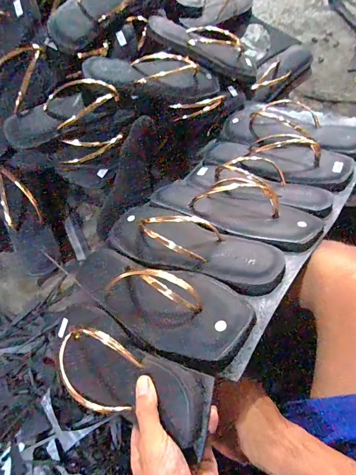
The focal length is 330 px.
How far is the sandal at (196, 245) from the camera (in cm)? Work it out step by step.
Opposite edges: (114, 223), (281, 280)
Physical size ≈ 23.0 cm
Size in the image = √((281 - 114)² + (280 - 223)²) = 176 px
Distance from the camera = focal length · physical size / size in the image = 330 · 23.0 / 176 = 43.1 cm
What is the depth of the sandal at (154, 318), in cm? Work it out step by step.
Opposite edges: (77, 272), (245, 340)
Physical size ≈ 22.4 cm
Size in the image = √((245 - 77)² + (340 - 272)²) = 181 px
Distance from the camera = focal length · physical size / size in the image = 330 · 22.4 / 181 = 40.8 cm
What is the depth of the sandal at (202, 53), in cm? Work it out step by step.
Opposite edges: (148, 21), (256, 75)
Physical size ≈ 25.0 cm
Size in the image = √((256 - 148)² + (75 - 21)²) = 121 px
Distance from the camera = focal length · physical size / size in the image = 330 · 25.0 / 121 = 68.2 cm
